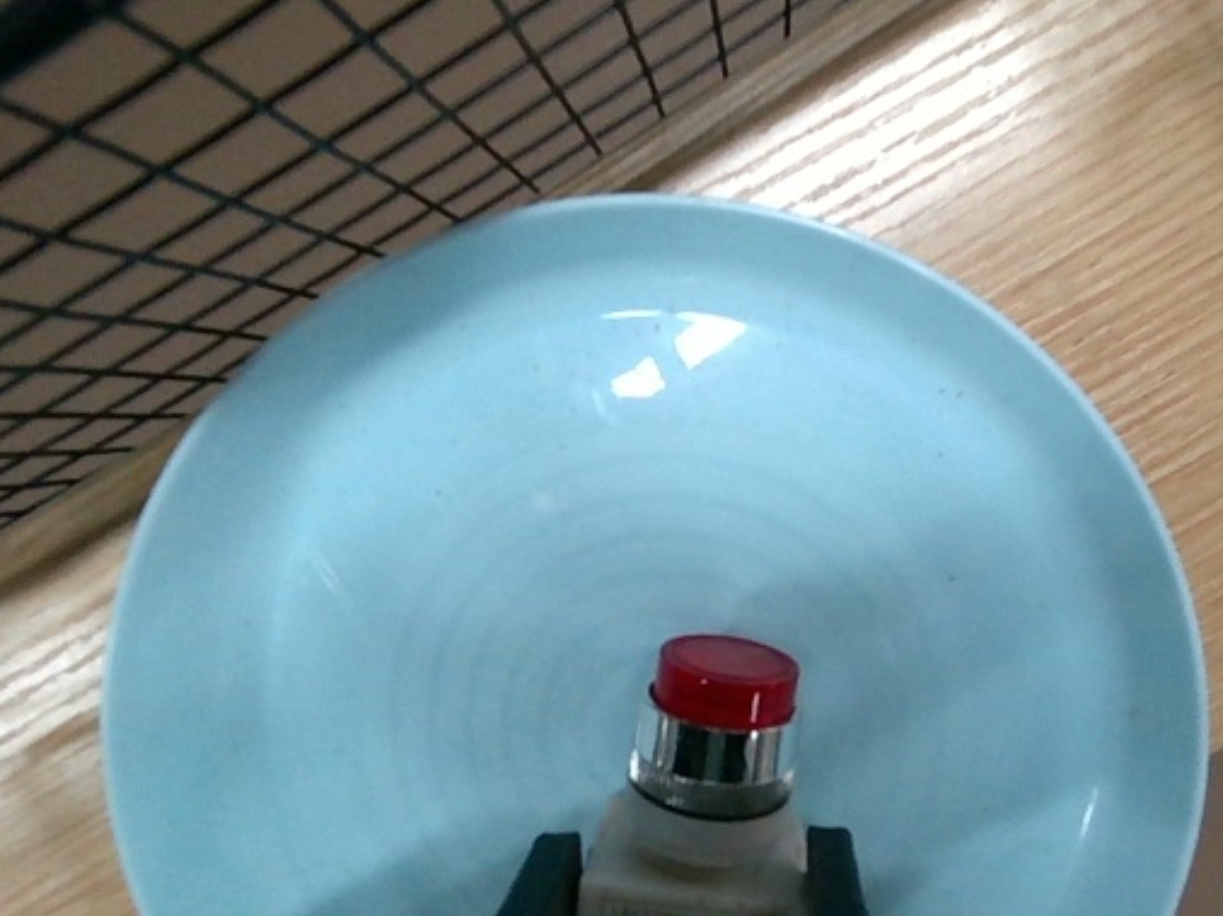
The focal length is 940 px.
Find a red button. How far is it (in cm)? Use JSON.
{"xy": [721, 682], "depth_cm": 14.0}
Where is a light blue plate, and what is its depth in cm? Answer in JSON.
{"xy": [595, 428], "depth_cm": 16.6}
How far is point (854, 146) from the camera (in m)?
0.16
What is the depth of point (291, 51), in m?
0.09
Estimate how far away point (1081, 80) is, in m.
0.16
